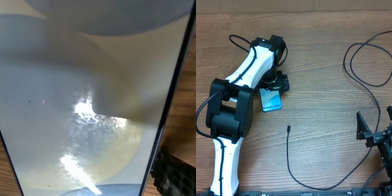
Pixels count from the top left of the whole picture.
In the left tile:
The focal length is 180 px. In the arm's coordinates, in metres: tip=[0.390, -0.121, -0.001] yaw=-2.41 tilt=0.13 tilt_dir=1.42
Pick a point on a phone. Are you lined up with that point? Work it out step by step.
Phone: at (73, 92)
Going straight down, the gripper lands at: (72, 161)
Gap right in the image ≈ 0.001 m
Gap up in the image ≈ 0.042 m
Image right, in the arm's axes = (cos(yaw), sin(yaw)) = (cos(-2.41), sin(-2.41)) = (-0.744, -0.668)
Image up, in the arm's axes = (-sin(yaw), cos(yaw)) = (0.668, -0.744)
Move = gap right × image right + gap up × image up = 0.001 × (-0.744, -0.668) + 0.042 × (0.668, -0.744) = (0.027, -0.032) m
Goal = tip + move = (0.390, -0.121) + (0.027, -0.032) = (0.417, -0.153) m
Length of the move = √(0.027² + (-0.032)²) = 0.042 m
Lined up (within 0.02 m)? 0.042 ≥ 0.02, so no
